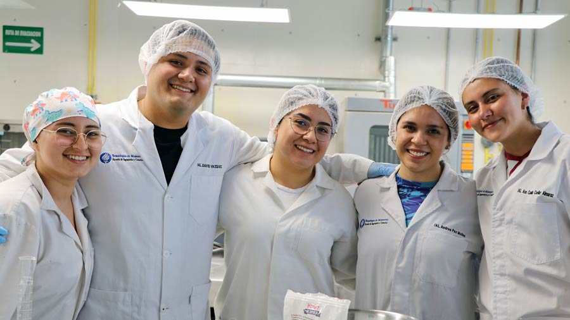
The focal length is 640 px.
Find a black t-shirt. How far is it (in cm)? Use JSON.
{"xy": [168, 148], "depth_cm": 165.9}
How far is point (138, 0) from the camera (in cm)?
249.1
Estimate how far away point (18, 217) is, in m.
1.354
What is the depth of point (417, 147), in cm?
167.2
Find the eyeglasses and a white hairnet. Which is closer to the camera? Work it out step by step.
Eyeglasses: pixel (73, 135), depth: about 143.1 cm
White hairnet: pixel (508, 77), depth: about 162.2 cm
Compare the depths: 143.1 < 162.2
Closer to the camera: eyeglasses
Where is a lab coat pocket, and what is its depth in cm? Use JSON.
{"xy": [536, 233], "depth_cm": 151.9}
